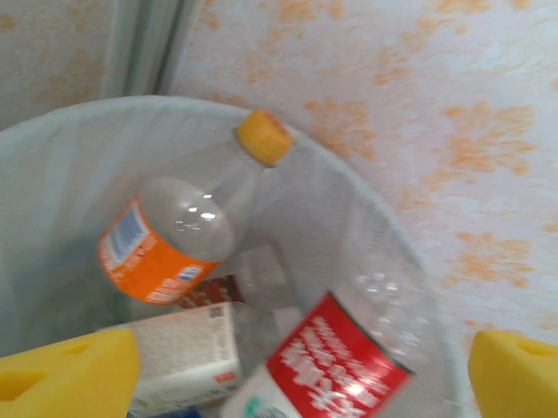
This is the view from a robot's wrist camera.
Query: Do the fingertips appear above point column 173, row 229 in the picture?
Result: no
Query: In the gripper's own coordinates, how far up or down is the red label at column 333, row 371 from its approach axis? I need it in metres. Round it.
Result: down: 0.08 m
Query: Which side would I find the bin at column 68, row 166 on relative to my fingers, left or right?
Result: left
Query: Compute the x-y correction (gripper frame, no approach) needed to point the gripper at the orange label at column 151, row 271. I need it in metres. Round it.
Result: left: 0.09 m and down: 0.06 m
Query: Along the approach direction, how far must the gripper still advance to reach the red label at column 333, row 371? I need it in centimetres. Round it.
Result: 6 cm
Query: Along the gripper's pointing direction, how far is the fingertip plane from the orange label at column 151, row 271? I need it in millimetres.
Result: 116 mm
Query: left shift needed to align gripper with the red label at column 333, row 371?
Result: no
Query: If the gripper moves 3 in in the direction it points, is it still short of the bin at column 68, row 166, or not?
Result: yes
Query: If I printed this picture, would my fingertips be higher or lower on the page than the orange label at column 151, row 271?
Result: lower
